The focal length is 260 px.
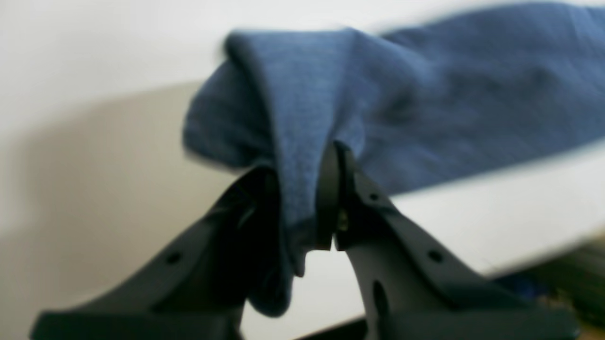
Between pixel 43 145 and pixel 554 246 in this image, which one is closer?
pixel 43 145

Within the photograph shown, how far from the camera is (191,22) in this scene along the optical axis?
0.169 meters

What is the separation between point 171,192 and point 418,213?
18.7 centimetres

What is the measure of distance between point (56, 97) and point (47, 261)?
0.111 m

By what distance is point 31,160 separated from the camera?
0.543 ft

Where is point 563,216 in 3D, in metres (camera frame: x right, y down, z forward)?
(0.230, 0.039, 0.227)

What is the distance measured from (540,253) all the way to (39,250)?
1.297ft

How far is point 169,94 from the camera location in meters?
0.173

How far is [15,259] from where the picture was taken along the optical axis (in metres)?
0.169

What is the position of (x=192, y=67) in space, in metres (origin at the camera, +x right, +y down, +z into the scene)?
(-0.078, -0.071, 0.173)

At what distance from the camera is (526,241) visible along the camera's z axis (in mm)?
224

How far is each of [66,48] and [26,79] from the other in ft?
0.109

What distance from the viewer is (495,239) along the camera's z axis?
22.0 centimetres

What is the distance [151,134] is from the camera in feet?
0.568

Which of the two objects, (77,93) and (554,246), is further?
(554,246)

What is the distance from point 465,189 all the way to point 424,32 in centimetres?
12.7

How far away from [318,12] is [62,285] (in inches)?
10.20

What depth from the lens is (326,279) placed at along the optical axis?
20.2cm

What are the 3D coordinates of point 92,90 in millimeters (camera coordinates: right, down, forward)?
(-141, -54, 167)

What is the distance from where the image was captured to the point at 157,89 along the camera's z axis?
17.1 centimetres
